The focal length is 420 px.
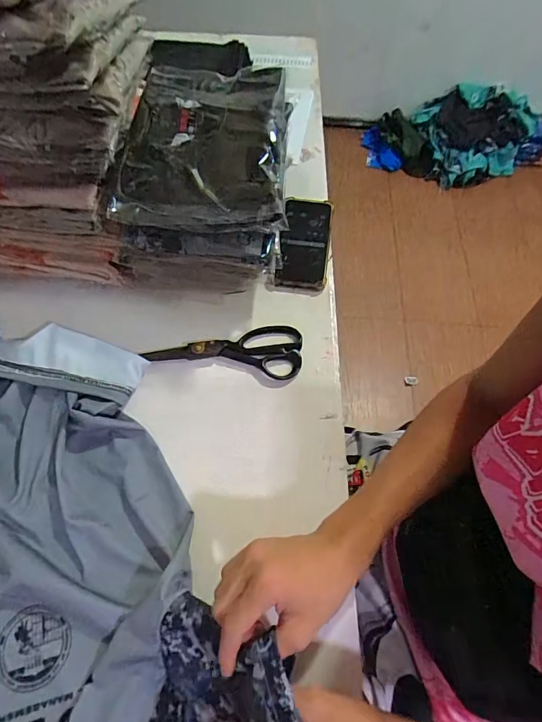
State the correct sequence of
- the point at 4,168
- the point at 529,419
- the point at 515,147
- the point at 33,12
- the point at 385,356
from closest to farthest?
the point at 529,419, the point at 33,12, the point at 4,168, the point at 385,356, the point at 515,147

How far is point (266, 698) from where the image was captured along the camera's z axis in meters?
0.31

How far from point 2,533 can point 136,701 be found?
20.5cm

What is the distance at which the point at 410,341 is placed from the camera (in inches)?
60.69

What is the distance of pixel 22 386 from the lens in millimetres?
486

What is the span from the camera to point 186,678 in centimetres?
36.3

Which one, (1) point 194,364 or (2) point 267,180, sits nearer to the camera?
(2) point 267,180

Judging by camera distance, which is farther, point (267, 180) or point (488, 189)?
point (488, 189)

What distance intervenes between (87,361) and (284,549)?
1.048 ft

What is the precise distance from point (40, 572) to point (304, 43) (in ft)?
3.23

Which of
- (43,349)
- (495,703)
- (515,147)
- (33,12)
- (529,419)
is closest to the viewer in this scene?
(529,419)

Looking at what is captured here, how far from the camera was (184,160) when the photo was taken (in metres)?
0.46

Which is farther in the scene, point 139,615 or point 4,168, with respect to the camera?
point 4,168

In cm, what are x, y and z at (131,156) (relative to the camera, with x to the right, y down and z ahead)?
(-15.5, -22.7, 46.3)

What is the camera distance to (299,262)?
1.939 feet

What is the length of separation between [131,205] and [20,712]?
0.49 m

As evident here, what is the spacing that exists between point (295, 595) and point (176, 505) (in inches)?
7.09

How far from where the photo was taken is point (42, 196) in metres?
0.46

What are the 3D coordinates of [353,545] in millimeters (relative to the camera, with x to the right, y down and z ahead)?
(70, 156, 353)

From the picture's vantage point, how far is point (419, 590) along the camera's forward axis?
0.46m

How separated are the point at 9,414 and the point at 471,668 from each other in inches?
22.07

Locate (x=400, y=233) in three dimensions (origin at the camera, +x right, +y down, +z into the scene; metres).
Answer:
(0.548, -0.544, 1.771)

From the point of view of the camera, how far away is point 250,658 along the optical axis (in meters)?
0.32
